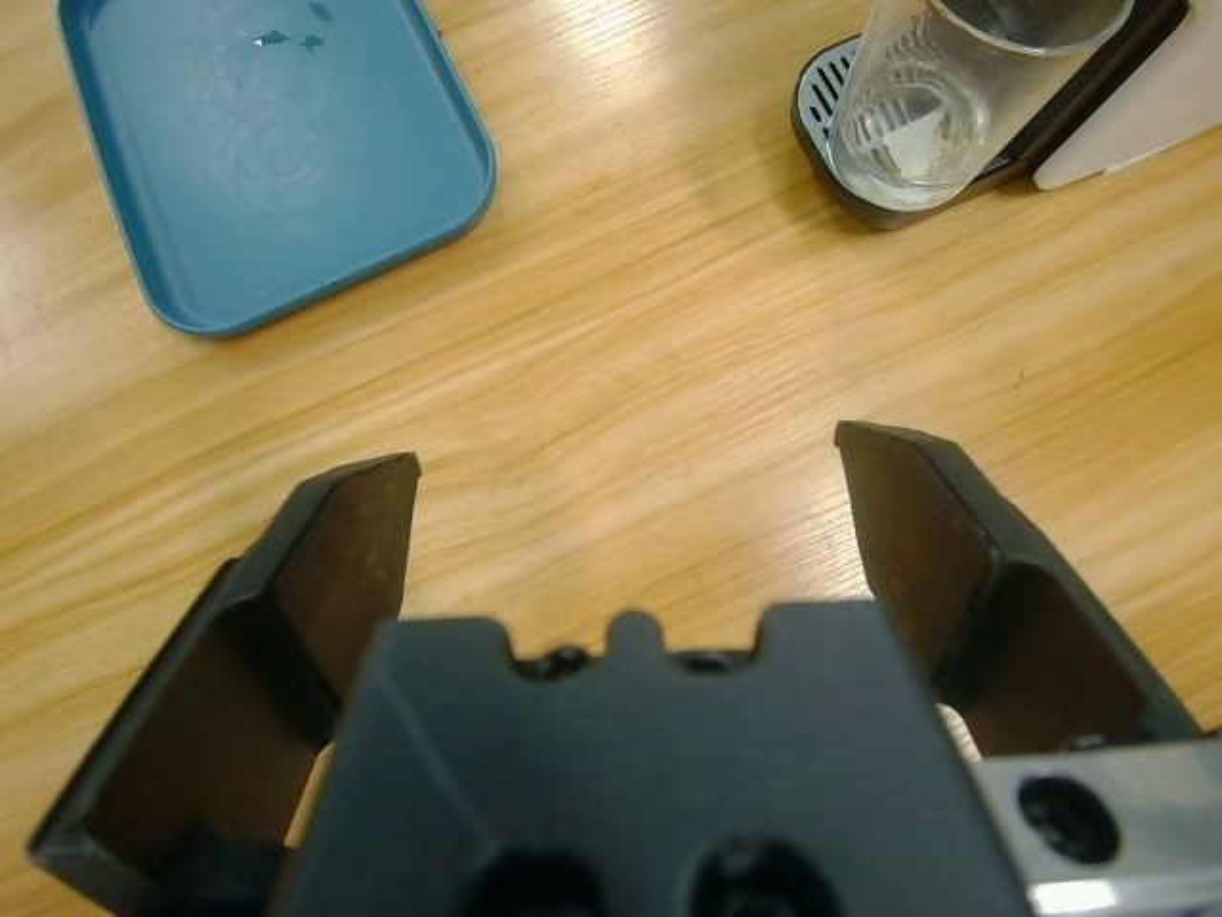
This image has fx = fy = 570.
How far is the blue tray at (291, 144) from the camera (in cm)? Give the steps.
Real size ≈ 17.1 cm
Edges: (107, 180), (451, 66)
Apparent size = √((451 − 107)² + (180 − 66)²) = 362 px
Depth = focal length × real size / apparent size = 570 × 17.1 / 362 = 26.9 cm
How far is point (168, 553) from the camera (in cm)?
24.7
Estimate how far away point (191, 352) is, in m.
0.258
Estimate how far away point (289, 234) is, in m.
0.262
